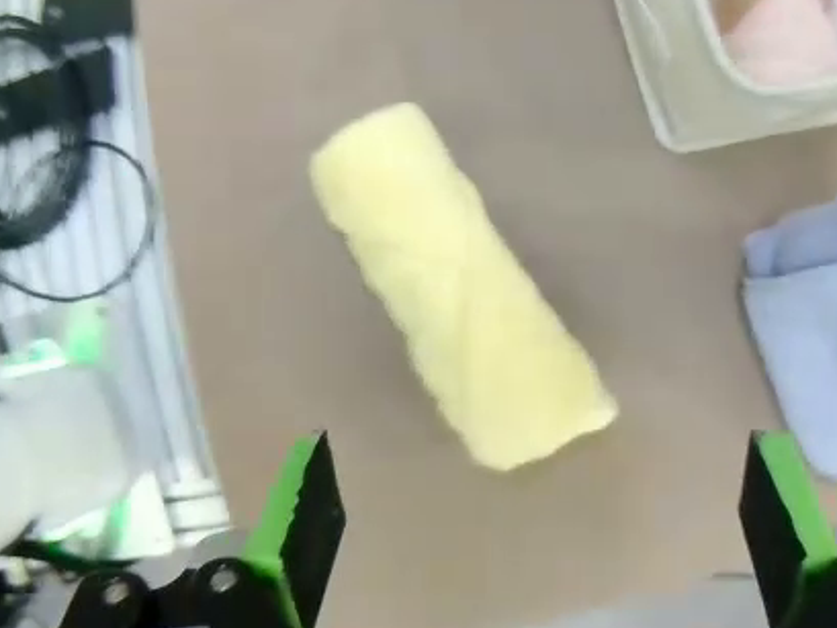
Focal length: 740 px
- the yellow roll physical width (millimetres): 78
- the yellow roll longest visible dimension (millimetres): 215
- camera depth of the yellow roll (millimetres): 404
